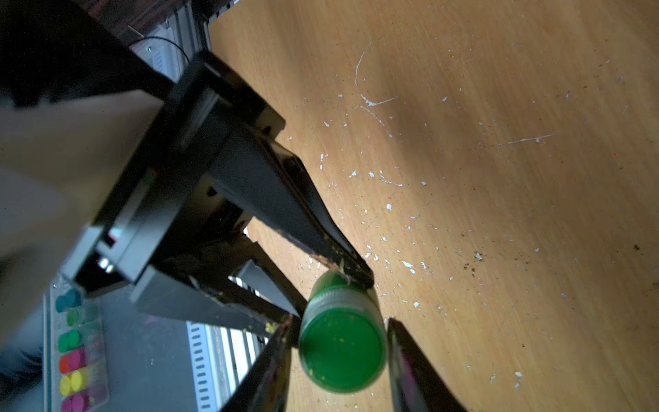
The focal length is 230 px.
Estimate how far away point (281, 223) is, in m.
0.086
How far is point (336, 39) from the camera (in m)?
0.368
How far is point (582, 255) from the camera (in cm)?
23.7
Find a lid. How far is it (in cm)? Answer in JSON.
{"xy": [342, 352], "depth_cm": 8.2}
